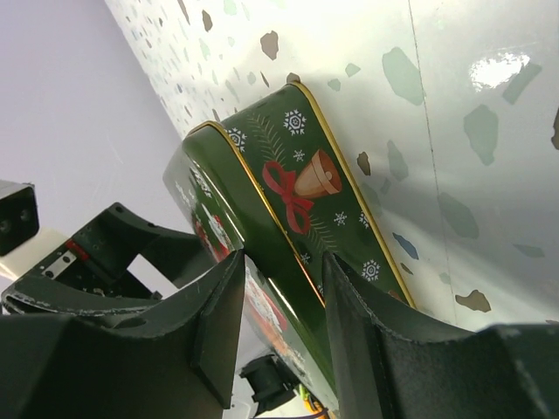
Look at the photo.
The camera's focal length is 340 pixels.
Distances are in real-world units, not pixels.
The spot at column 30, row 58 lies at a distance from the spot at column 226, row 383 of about six hundred fifty-seven millimetres.
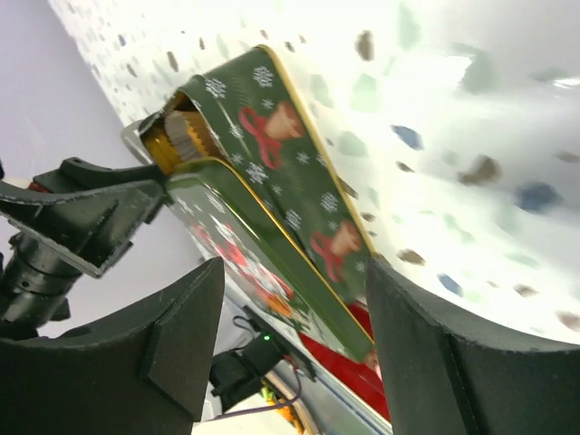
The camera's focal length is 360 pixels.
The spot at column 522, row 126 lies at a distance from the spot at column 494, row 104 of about twelve millimetres.
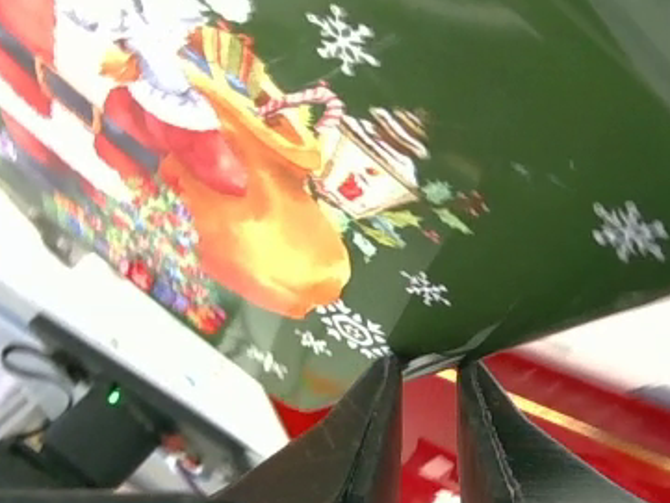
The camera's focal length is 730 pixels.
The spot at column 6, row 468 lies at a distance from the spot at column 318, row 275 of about four hundred nine millimetres.
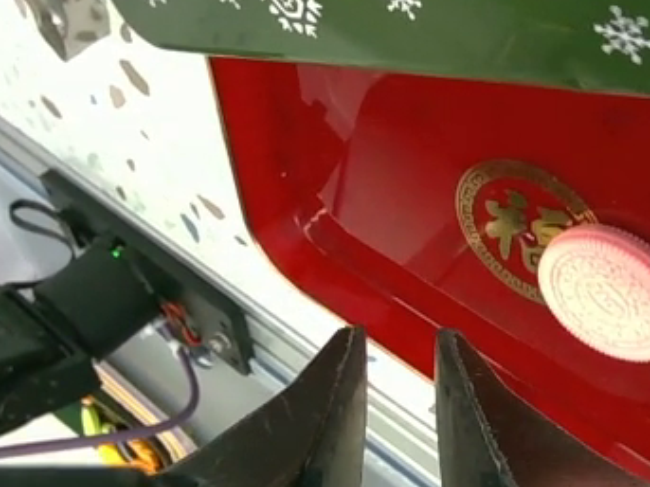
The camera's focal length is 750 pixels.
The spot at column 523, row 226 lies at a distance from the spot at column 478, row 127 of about thirty-four millimetres.
